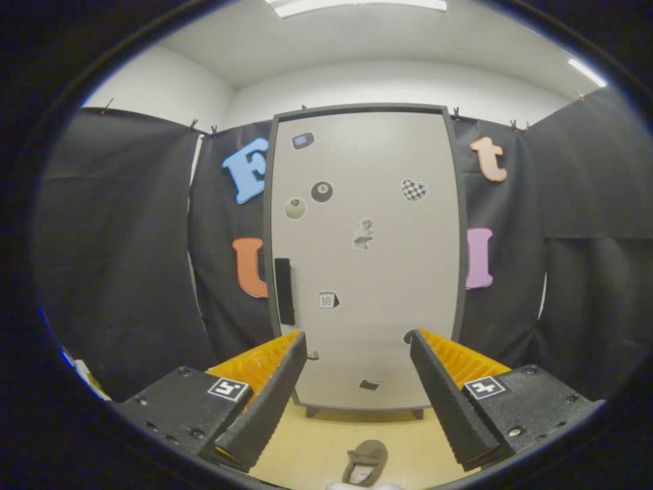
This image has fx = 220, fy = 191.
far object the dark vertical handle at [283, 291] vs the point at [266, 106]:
point at [266, 106]
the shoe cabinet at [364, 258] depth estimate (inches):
17.0
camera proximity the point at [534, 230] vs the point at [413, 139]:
point at [413, 139]
